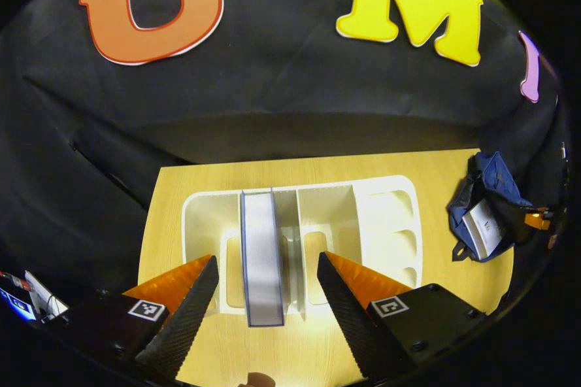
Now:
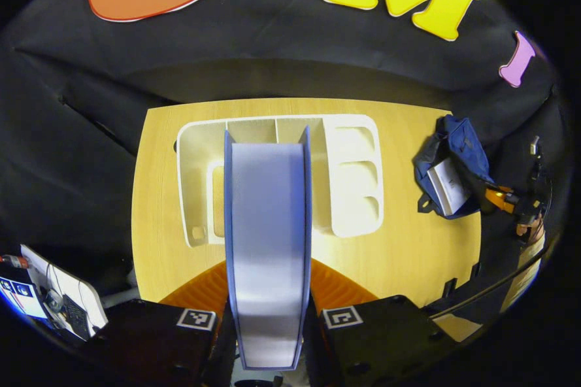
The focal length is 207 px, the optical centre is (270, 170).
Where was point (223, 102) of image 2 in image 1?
[240, 163]
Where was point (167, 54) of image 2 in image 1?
[175, 107]
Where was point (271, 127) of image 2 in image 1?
[293, 196]
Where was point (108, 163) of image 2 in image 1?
[120, 216]
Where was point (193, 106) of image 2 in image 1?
[208, 167]
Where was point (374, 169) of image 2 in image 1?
[413, 237]
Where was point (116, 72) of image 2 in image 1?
[124, 123]
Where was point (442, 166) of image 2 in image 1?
[477, 208]
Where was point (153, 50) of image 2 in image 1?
[160, 101]
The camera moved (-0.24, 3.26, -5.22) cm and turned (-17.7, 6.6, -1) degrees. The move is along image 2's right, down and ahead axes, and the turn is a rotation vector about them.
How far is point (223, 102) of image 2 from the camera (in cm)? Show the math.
Match in image 1: (240, 163)
Lens distortion: too large to triangulate
Estimated depth ≈ 50.3 cm
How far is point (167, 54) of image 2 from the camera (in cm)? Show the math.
Match in image 1: (175, 107)
Lens distortion: too large to triangulate
Estimated depth ≈ 31.1 cm
